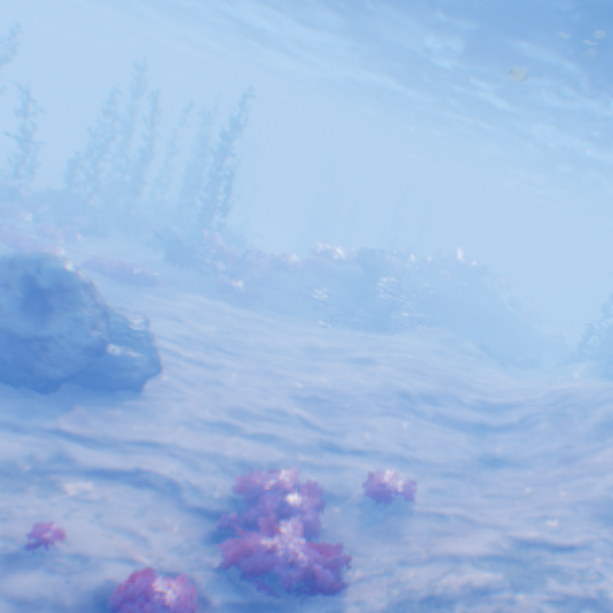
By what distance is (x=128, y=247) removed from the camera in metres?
31.1

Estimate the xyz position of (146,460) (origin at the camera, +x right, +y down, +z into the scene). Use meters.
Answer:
(-2.68, 2.72, 11.91)

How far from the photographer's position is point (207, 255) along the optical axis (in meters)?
29.0

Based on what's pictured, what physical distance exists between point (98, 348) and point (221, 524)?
5054 millimetres

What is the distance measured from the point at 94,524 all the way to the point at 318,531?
135 inches

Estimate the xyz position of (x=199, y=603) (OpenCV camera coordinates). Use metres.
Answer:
(-1.24, 3.64, 8.11)

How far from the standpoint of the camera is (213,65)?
214ft

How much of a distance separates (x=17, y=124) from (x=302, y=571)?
87547mm

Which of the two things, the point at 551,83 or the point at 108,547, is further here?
the point at 551,83

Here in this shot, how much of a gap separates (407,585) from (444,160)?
6570cm

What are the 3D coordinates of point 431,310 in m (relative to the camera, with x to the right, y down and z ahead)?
(6.90, 0.26, 34.18)

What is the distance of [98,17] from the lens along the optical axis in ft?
205

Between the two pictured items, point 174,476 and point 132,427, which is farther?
point 132,427

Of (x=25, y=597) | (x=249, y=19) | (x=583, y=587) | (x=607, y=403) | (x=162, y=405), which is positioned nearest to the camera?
(x=25, y=597)

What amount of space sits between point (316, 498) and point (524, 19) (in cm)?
1693

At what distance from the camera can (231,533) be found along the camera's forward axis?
10.3 meters

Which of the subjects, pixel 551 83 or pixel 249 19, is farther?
pixel 249 19

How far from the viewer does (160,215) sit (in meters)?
41.0

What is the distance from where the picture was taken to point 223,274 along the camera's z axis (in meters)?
28.7

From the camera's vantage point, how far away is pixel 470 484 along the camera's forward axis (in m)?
13.3

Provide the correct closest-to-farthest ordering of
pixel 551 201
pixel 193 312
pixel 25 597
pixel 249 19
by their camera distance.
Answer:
1. pixel 25 597
2. pixel 193 312
3. pixel 249 19
4. pixel 551 201

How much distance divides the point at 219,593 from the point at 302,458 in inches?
187

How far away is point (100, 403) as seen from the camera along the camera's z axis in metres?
13.7
